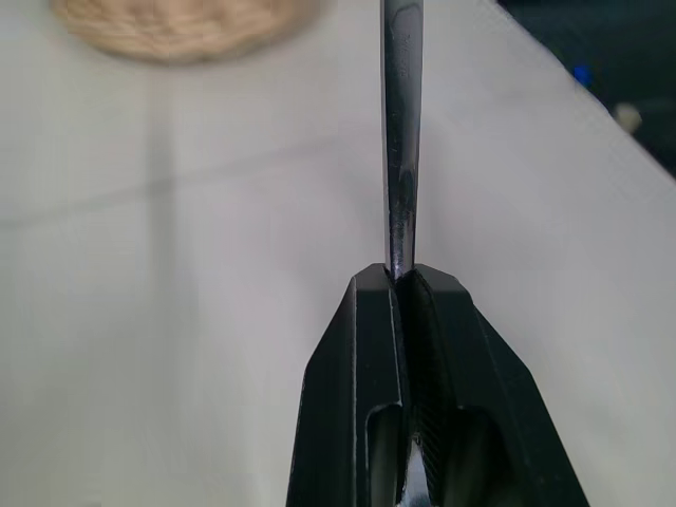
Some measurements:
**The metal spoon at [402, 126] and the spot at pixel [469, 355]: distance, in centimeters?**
4.4 centimeters

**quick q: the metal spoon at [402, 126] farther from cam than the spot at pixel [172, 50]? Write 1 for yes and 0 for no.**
0

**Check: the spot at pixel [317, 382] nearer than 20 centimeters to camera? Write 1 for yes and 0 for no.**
1

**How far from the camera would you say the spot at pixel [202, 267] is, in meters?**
0.209 meters

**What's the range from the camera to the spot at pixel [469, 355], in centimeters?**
6.3 centimeters

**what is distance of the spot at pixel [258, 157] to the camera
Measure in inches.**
9.9 inches

